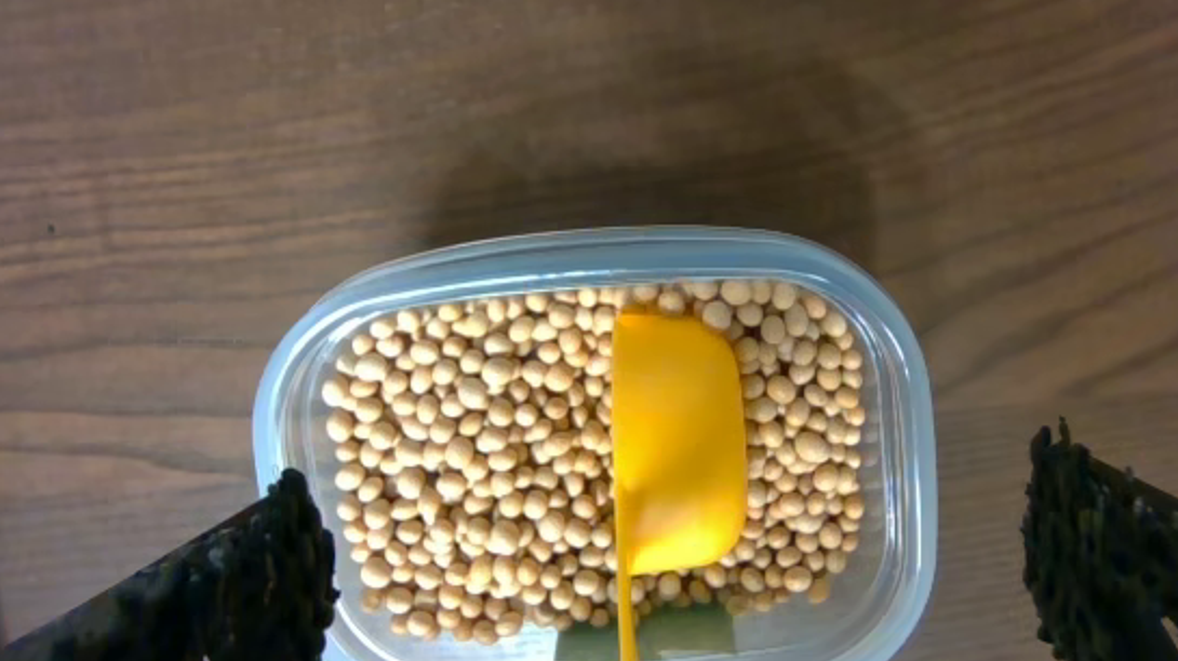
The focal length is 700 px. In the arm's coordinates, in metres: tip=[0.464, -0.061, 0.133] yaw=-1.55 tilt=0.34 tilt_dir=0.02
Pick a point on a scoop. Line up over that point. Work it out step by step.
Scoop: at (677, 396)
Spot straight below the gripper: (655, 398)
Error right in the image ≈ 0.005 m
Error up in the image ≈ 0.000 m
Image right, in the arm's axes = (cos(yaw), sin(yaw)) = (cos(-1.55), sin(-1.55)) = (0.021, -1.000)
Image up, in the arm's axes = (-sin(yaw), cos(yaw)) = (1.000, 0.021)
Move = error right × image right + error up × image up = 0.005 × (0.021, -1.000) + 0.000 × (1.000, 0.021) = (0.000, -0.005) m
Target = tip + move = (0.464, -0.061) + (0.000, -0.005) = (0.464, -0.066) m
Length of the move = √(0.000² + (-0.005)²) = 0.005 m
Lined up to begin with (within 0.02 m)? 0.005 < 0.02, so yes
